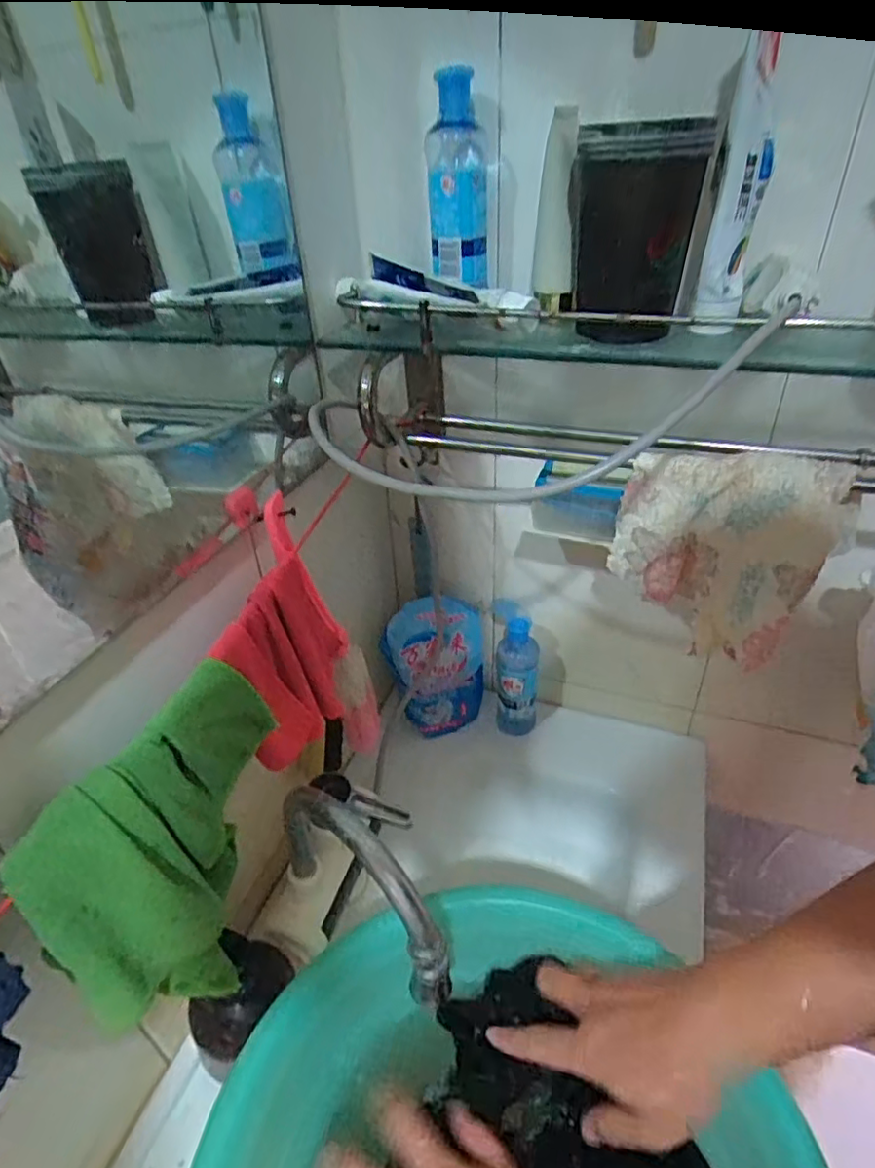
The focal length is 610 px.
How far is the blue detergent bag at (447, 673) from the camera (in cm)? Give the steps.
Edges: (429, 596), (429, 738)
True size ≈ 17.4 cm
Size in the image = 738 - 596 = 142 px
Distance from the camera = focal length * true size / size in the image = 610 * 17.4 / 142 = 74.7 cm
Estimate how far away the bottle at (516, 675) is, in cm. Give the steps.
Edges: (517, 614), (517, 736)
True size ≈ 14.9 cm
Size in the image = 736 - 614 = 122 px
Distance from the camera = focal length * true size / size in the image = 610 * 14.9 / 122 = 74.5 cm
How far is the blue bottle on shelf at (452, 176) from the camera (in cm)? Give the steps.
Edges: (451, 65), (465, 285)
True size ≈ 18.1 cm
Size in the image = sqrt((465 - 451)^2 + (285 - 65)^2) = 220 px
Distance from the camera = focal length * true size / size in the image = 610 * 18.1 / 220 = 50.2 cm
